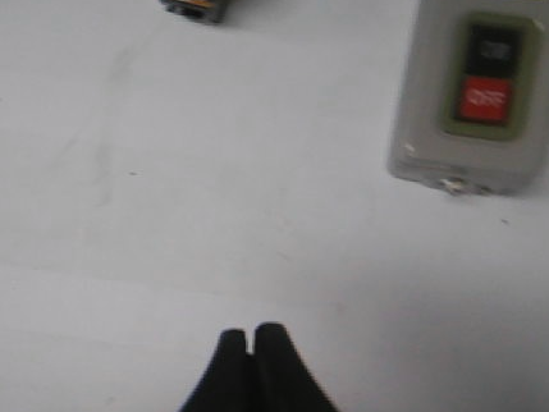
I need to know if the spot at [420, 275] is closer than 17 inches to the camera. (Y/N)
Y
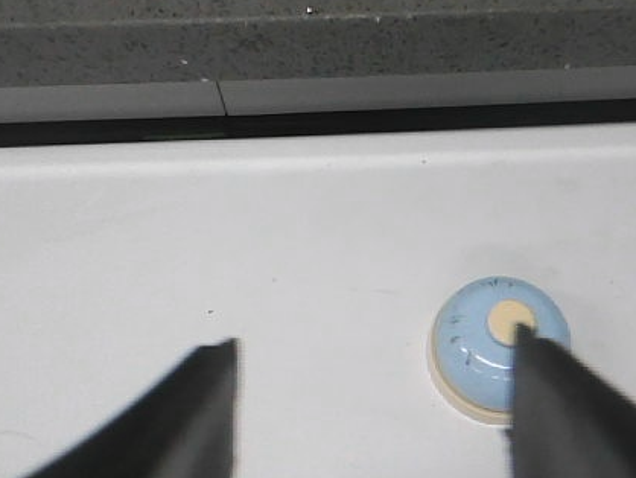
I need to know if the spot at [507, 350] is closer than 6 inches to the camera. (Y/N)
N
